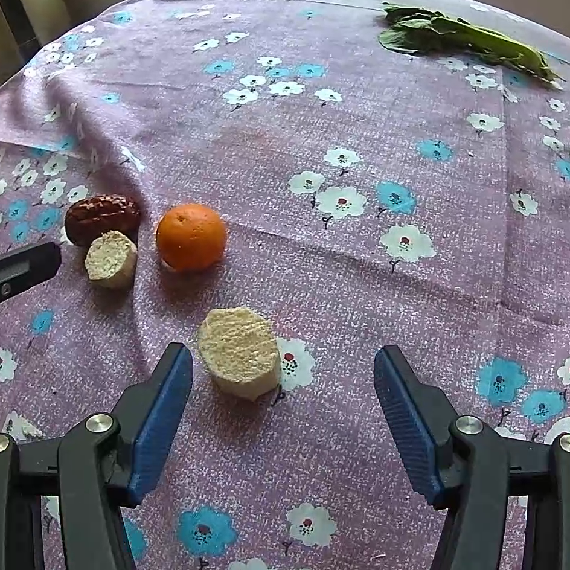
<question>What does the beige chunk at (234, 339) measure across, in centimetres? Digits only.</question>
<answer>3</answer>
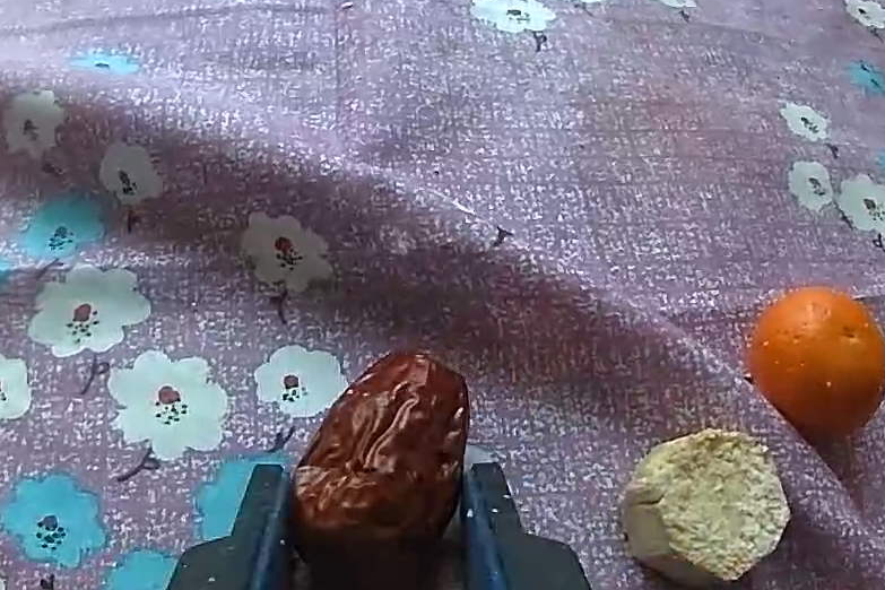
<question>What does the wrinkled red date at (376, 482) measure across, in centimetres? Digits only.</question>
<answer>3</answer>
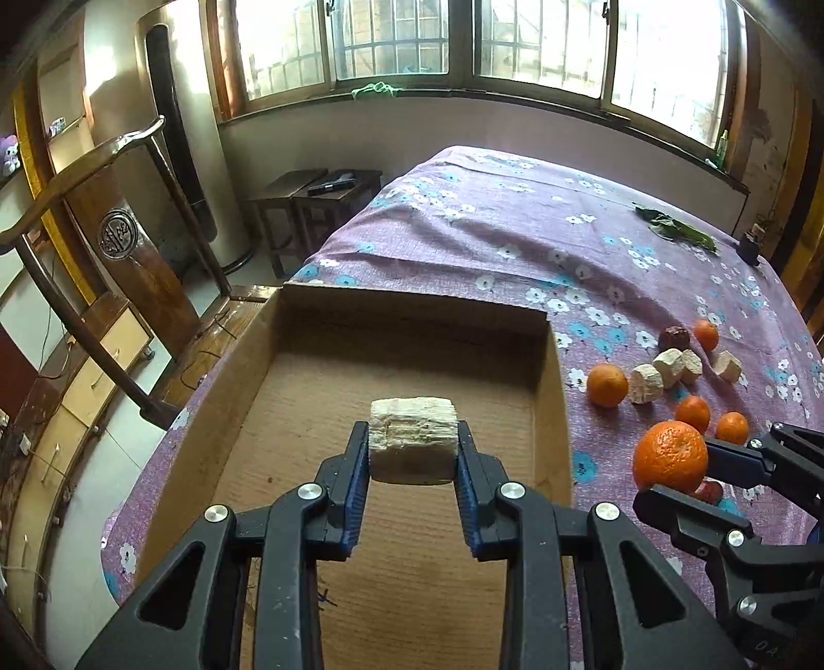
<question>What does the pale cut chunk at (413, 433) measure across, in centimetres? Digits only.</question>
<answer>3</answer>
